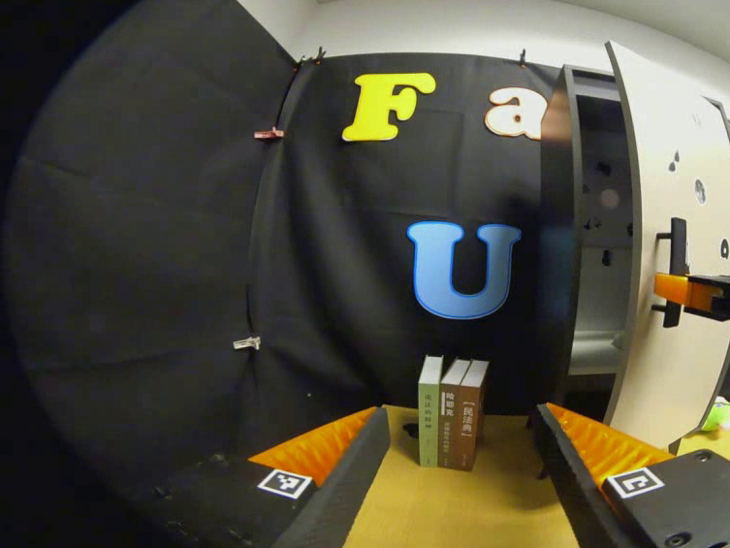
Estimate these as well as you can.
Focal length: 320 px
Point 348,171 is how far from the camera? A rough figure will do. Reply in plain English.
Close to 35 in.
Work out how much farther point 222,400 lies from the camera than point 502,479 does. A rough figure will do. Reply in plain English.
Point 222,400 is farther by 10 in.
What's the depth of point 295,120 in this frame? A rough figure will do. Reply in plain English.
35 in.
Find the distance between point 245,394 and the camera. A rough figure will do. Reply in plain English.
I'd say 33 in.
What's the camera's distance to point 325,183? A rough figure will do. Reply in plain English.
Somewhere near 35 in.
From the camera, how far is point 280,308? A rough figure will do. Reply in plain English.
Roughly 37 in from the viewpoint.
